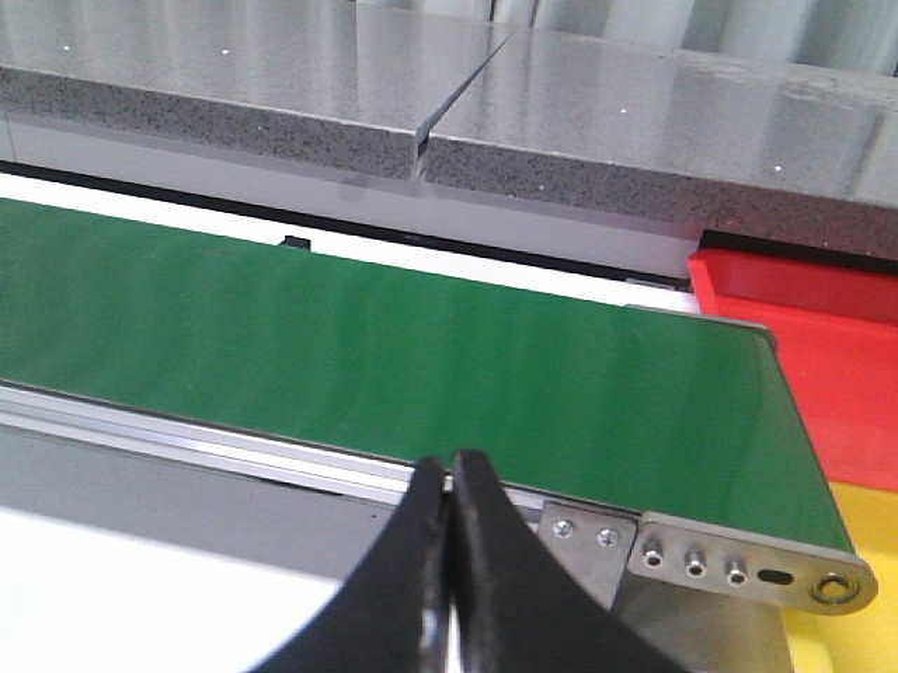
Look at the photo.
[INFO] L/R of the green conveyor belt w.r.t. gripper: right
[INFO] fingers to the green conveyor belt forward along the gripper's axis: 167mm
